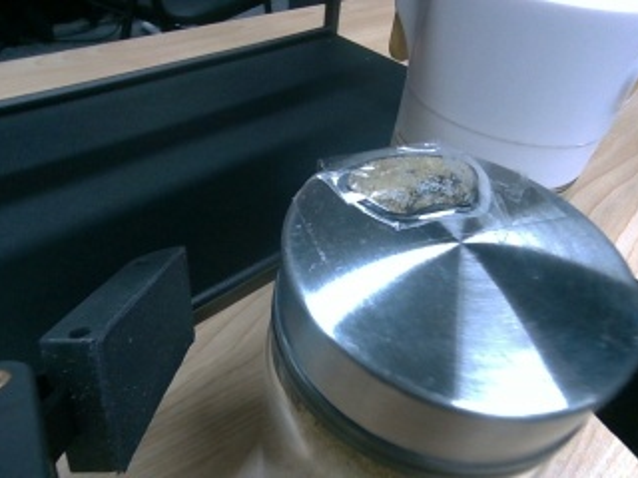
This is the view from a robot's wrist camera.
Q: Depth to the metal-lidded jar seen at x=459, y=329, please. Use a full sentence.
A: The depth of the metal-lidded jar seen at x=459, y=329 is 2.4 in.
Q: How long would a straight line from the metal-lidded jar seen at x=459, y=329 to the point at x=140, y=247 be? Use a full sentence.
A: Going straight from the metal-lidded jar seen at x=459, y=329 to the point at x=140, y=247 covers 5.3 in.
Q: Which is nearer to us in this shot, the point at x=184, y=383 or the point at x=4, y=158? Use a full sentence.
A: Checking the point at x=184, y=383 against the point at x=4, y=158, the one with less depth is the point at x=184, y=383.
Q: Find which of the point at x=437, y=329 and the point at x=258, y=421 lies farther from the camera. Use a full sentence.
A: Out of the point at x=437, y=329 and the point at x=258, y=421, the one further from the camera is the point at x=258, y=421.
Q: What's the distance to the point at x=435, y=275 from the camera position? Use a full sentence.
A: Measured from the camera, the point at x=435, y=275 is 2.6 in away.
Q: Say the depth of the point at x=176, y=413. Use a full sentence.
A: Seen from the camera, the point at x=176, y=413 lies at a depth of 5.0 in.
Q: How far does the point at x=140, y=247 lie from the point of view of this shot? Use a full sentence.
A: From the viewpoint of this photo, the point at x=140, y=247 is 6.4 in away.
